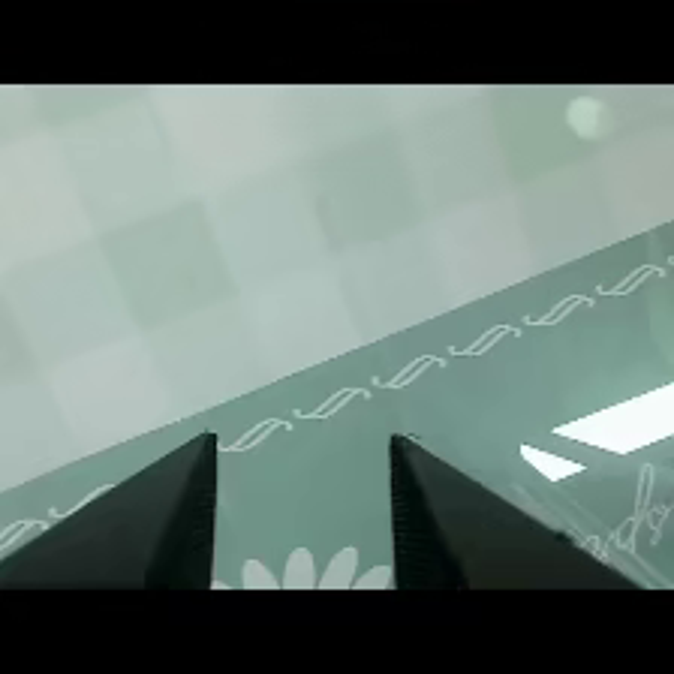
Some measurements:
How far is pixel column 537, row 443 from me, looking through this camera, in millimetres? 324 millimetres
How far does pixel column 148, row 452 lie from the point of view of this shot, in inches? 11 inches
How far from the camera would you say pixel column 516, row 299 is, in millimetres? 305 millimetres
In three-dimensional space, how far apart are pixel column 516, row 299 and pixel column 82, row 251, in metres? 0.17 metres
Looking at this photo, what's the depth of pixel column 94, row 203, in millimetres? 259 millimetres
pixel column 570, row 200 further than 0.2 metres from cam yes
